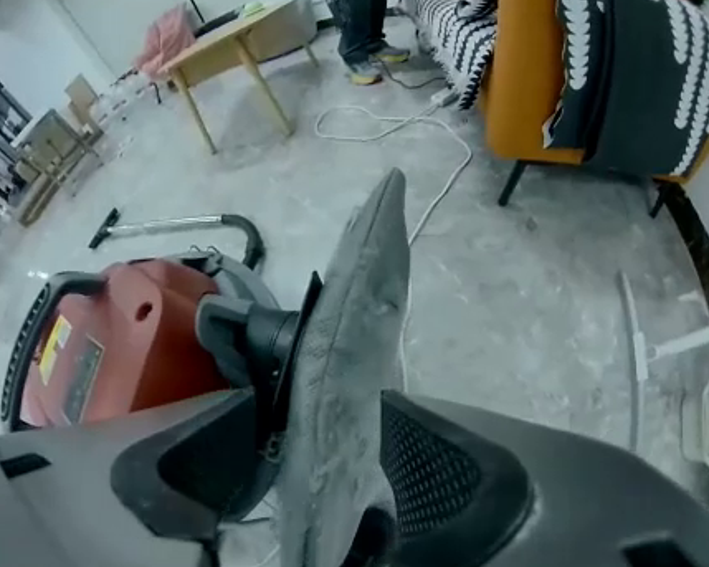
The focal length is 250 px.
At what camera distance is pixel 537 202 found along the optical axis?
0.615 metres

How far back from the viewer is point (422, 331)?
0.523 meters

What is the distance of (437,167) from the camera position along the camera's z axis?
712 mm

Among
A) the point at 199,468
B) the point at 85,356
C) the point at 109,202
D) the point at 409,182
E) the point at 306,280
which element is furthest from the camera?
the point at 109,202

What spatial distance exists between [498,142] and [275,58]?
2.135 meters

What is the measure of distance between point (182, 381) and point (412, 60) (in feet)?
5.493

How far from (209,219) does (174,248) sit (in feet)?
0.605

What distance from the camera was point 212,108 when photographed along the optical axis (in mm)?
1320

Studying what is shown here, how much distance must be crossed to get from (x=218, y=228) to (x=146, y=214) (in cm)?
55.3

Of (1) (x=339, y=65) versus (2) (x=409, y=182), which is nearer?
(2) (x=409, y=182)

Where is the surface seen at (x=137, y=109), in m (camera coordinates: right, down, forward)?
(-2.766, -2.332, 2.110)

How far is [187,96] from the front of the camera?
0.739 m

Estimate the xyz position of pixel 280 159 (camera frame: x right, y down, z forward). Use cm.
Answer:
(-27.3, -47.7, 86.1)

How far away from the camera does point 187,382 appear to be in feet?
0.392

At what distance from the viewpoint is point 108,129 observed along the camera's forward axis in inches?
86.83

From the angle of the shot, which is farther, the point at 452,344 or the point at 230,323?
the point at 452,344

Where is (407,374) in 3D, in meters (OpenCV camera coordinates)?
(0.108, 0.181, 0.491)

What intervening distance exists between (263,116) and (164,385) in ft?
4.489

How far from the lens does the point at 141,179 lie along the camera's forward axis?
1.089 meters

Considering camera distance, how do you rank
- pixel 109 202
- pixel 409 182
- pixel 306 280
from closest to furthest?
pixel 306 280, pixel 409 182, pixel 109 202

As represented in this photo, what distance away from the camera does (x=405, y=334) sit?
0.524 m

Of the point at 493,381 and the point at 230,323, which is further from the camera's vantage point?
the point at 493,381

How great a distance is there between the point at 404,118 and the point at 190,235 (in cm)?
91.2
